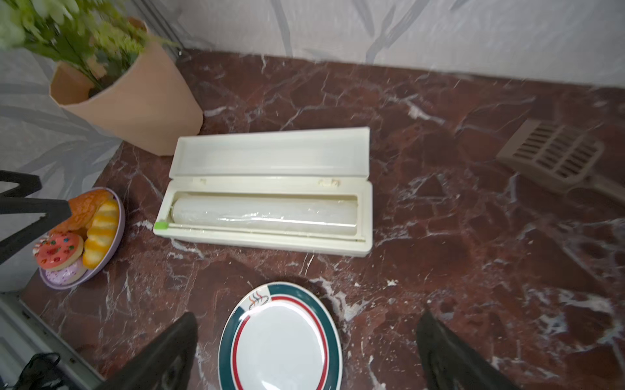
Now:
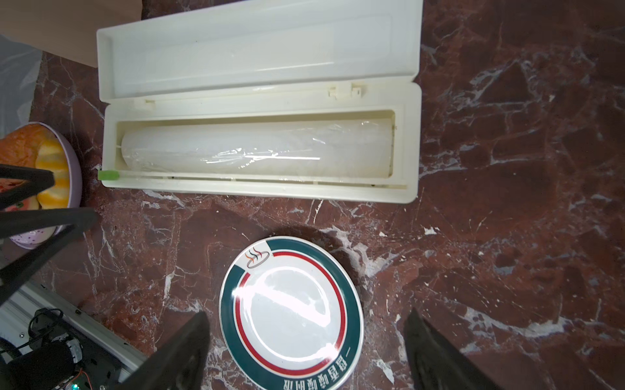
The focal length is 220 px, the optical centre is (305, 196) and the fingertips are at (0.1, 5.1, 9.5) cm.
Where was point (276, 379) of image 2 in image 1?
out of view
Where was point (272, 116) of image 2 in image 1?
[282, 194]
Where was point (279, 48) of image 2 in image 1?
[289, 157]
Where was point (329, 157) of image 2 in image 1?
[317, 221]
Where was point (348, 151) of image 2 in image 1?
[329, 218]
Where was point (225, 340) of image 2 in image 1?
[219, 381]
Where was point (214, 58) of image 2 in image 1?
[249, 158]
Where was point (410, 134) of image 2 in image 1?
[366, 209]
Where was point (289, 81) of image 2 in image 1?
[294, 175]
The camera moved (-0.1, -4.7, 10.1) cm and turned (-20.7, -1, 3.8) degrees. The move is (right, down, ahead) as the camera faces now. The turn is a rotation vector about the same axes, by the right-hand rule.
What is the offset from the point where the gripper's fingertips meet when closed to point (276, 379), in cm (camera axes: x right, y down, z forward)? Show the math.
In image 1: out of view, so can't triangulate
Depth by eye ≈ 27.3 cm
Right of the camera ≈ -3.6 cm
Down from the camera ≈ 21.3 cm
From the fingertips = (right, down, depth) - fingertips = (-3.6, 21.3, 27.3) - (0.1, 5.1, 9.5) = (-3.7, 16.2, 17.8) cm
Would the fingertips close on that exact spot? no
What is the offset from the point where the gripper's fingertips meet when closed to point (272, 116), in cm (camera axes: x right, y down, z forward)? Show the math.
In image 1: (282, 194)
Lens distortion: small, but non-square pixels can throw off triangulation
Depth by eye ≈ 21.2 cm
Right of the camera ≈ -3.1 cm
Down from the camera ≈ -7.2 cm
From the fingertips = (right, down, depth) - fingertips = (-3.1, -7.2, 21.2) - (0.1, 5.1, 9.5) = (-3.2, -12.3, 11.7) cm
Would the fingertips close on that exact spot? no
